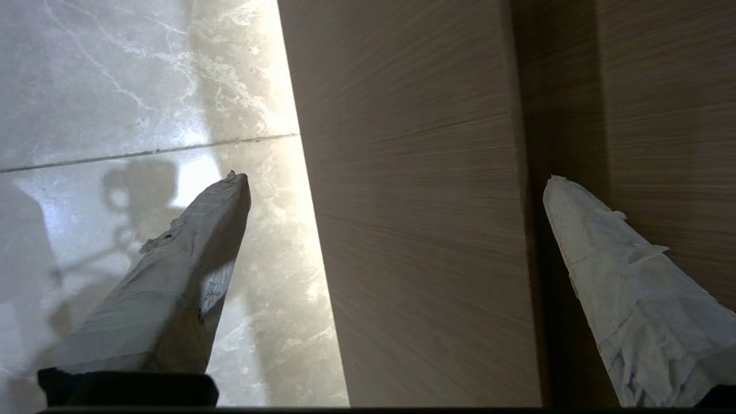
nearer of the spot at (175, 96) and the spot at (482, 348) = The spot at (482, 348)
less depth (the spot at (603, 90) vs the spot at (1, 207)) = The spot at (603, 90)
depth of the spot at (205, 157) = 53.9 cm
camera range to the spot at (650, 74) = 9.6 cm
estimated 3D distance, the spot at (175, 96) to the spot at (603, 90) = 53.9 cm
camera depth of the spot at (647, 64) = 9.6 cm
